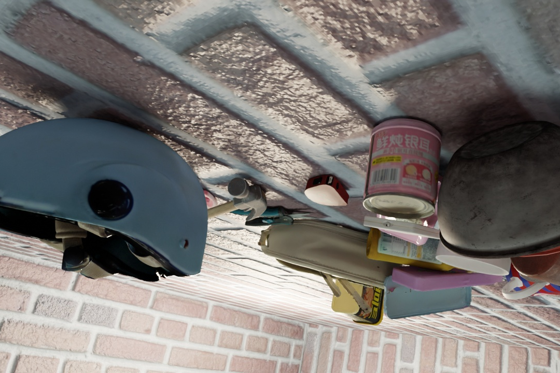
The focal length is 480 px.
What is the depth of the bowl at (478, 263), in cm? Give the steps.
Edges: (436, 251), (510, 269)
Real span ≈ 11.0 cm
Span in pixels = √((510 − 436)² + (269 − 251)²) = 76 px
Depth = focal length × real span / span in pixels = 480 × 11.0 / 76 = 69.5 cm
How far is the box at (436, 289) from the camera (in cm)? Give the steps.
Edges: (385, 280), (502, 280)
Real span ≈ 20.1 cm
Span in pixels = 502 − 385 = 117 px
Depth = focal length × real span / span in pixels = 480 × 20.1 / 117 = 82.5 cm
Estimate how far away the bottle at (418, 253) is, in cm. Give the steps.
Edges: (365, 251), (460, 269)
Real span ≈ 15.5 cm
Span in pixels = √((460 − 365)² + (269 − 251)²) = 97 px
Depth = focal length × real span / span in pixels = 480 × 15.5 / 97 = 76.7 cm
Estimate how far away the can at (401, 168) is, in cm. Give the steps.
Edges: (401, 118), (401, 219)
Real span ≈ 9.4 cm
Span in pixels = 219 − 118 = 101 px
Depth = focal length × real span / span in pixels = 480 × 9.4 / 101 = 44.7 cm
